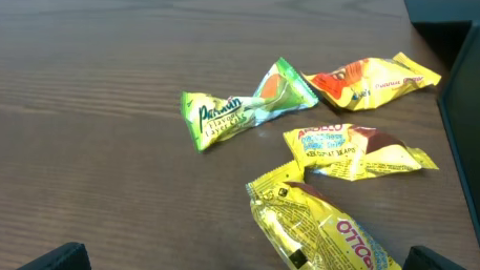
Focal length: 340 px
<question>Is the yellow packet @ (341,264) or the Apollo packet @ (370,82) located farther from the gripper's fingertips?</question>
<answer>The Apollo packet</answer>
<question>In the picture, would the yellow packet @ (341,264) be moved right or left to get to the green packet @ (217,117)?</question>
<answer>Left</answer>
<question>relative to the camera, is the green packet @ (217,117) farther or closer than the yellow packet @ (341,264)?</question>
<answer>Farther</answer>
